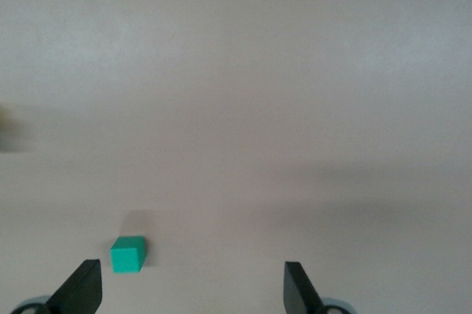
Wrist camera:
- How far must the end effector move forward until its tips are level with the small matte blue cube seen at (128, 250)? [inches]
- It's 14.8 in.
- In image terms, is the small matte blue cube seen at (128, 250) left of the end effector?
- yep
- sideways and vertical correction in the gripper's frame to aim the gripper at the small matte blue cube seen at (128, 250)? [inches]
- It's 5.7 in left and 6.1 in down.
